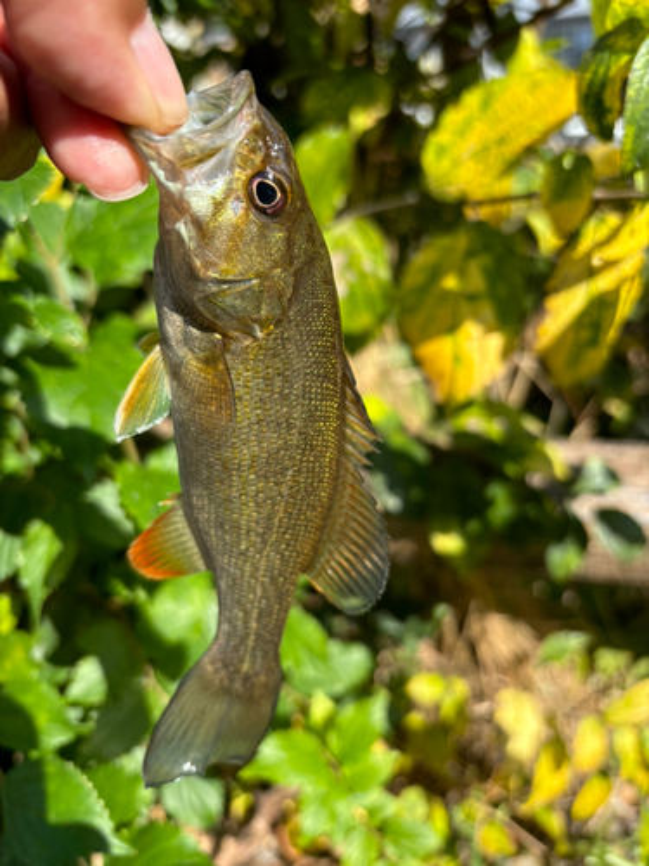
Q1. Is the yellow leaf at (462, 307) more distant from the camera than 70 cm?
A1. no

Q2. Pixel (179, 149) and pixel (66, 501): which one is nearer to the camera?
A2. pixel (179, 149)

Q3. I need to know: is pixel (270, 317) nearer the camera than pixel (253, 9) is?
A3. yes

Q4. Checking: how far is the yellow leaf at (462, 307) from pixel (179, 149)? Measure in cm.
A4. 16.8 cm

